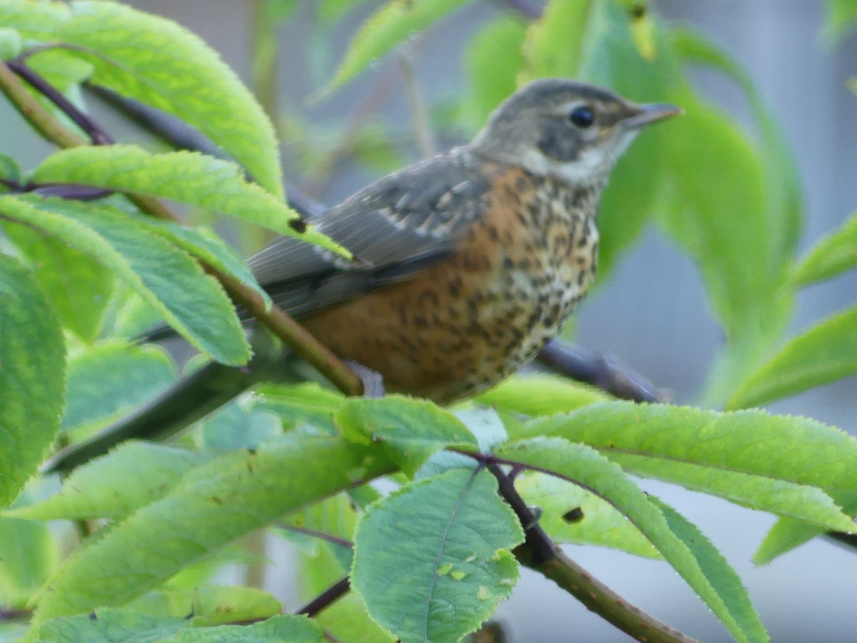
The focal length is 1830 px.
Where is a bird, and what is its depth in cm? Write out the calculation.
Pixel: (437, 258)
Opposite edges: (43, 468), (677, 112)
Size in pixels = sqrt((677 - 43)**2 + (468 - 112)**2) = 727 px
Real size ~ 24.6 cm
Distance = focal length * real size / size in pixels = 1830 * 24.6 / 727 = 61.9 cm
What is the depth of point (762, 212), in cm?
60.6
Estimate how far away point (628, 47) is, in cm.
58.3
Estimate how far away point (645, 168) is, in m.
0.585
